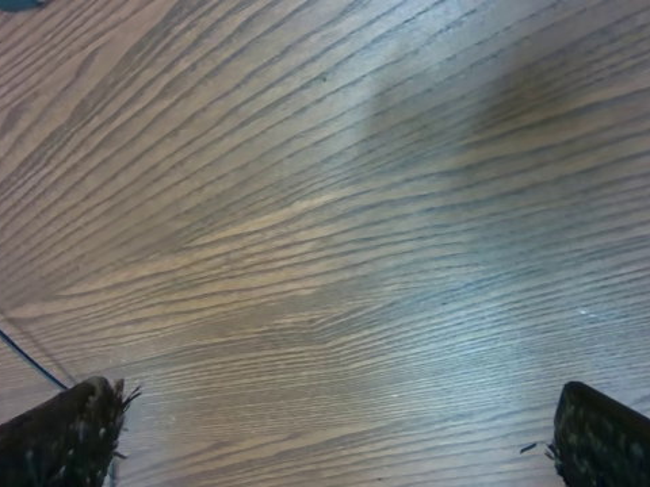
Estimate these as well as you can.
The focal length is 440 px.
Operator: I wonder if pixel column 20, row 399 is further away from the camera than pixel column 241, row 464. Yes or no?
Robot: yes
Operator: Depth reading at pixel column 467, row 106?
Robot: 19.7 cm
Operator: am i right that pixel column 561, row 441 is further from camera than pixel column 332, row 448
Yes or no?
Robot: no
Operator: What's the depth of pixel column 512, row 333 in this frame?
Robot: 23.9 cm
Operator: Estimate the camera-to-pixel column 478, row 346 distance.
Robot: 25.0 cm
